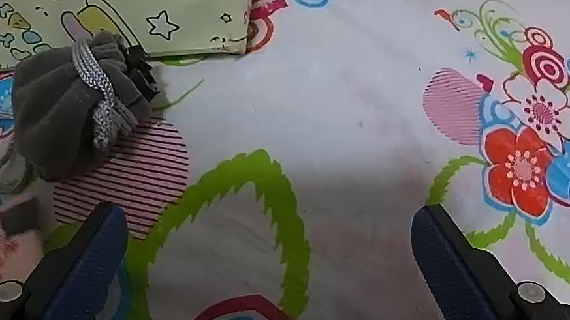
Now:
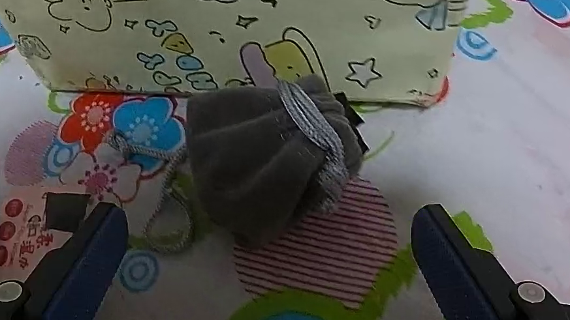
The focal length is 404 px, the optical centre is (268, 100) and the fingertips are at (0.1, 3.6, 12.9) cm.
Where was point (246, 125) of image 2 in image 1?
[43, 78]
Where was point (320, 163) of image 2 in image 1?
[94, 102]
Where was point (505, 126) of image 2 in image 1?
[328, 66]
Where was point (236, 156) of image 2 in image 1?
[35, 105]
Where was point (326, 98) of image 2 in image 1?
[107, 47]
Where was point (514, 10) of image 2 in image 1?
out of view
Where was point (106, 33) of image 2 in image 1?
out of view
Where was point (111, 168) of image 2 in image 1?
out of view
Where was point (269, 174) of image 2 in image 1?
[53, 115]
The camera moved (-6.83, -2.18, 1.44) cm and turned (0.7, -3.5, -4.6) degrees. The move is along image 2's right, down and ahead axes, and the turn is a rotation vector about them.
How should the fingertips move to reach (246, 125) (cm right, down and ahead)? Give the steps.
In image 1: (43, 78)
Lens distortion: too large to triangulate
Depth by eye ~ 12.7 cm
Right of the camera = (x - centre x) * depth / focal length = (246 - 268) * 12.7 / 404 = -0.7 cm
Down from the camera = (y - centre y) * depth / focal length = (125 - 100) * 12.7 / 404 = 0.8 cm
Offset = (right, down, depth) - fingertips = (-0.7, 0.8, 12.7) - (0.1, 3.6, 12.9) = (-0.8, -2.8, -0.2) cm
Between the fingers? no
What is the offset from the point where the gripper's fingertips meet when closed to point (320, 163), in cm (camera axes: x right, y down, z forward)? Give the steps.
In image 1: (94, 102)
Lens distortion: large, but it has little effect on this depth
Corrected for the turn = (94, 102) rotated by (-0.7, 3.5, 4.6) degrees = (123, 94)
Shift in x = 123 - 320 = -197 px
Pixels from centre = 123 - 268 = -145 px
Depth = (focal length * move right - pixels from centre * move ahead) / shift = (404 * (-6.83) - (-145) * 1.44) / (-197) = (-2759.32 - (-208.8)) / (-197) = -2550.52 / (-197) = 12.9 cm
Right of the camera = (x - centre x) * depth / focal length = (320 - 268) * 12.9 / 404 = 1.7 cm
Down from the camera = (y - centre y) * depth / focal length = (163 - 100) * 12.9 / 404 = 2.0 cm
Offset = (right, down, depth) - fingertips = (1.7, 2.0, 12.9) - (0.1, 3.6, 12.9) = (1.6, -1.6, 0.0) cm
Between the fingers? maybe
